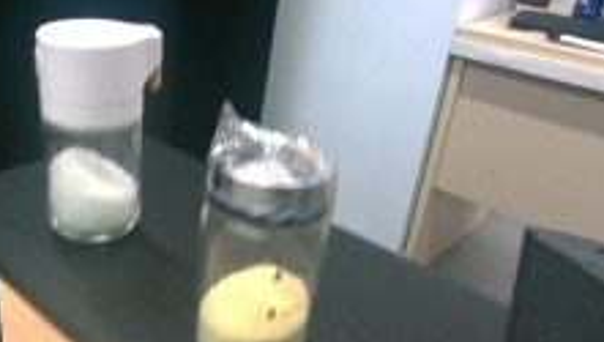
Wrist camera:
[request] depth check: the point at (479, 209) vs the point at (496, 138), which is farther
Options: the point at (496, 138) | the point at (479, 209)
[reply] the point at (479, 209)
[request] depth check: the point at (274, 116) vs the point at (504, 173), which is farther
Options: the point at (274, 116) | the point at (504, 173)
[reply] the point at (274, 116)
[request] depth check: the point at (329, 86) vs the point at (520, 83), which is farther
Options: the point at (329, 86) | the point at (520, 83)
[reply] the point at (329, 86)
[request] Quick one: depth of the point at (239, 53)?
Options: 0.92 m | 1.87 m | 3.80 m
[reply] 1.87 m
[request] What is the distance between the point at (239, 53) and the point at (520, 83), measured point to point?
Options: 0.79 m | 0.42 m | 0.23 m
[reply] 0.79 m
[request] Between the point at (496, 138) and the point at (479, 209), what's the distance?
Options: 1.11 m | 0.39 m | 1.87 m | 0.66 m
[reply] 0.66 m
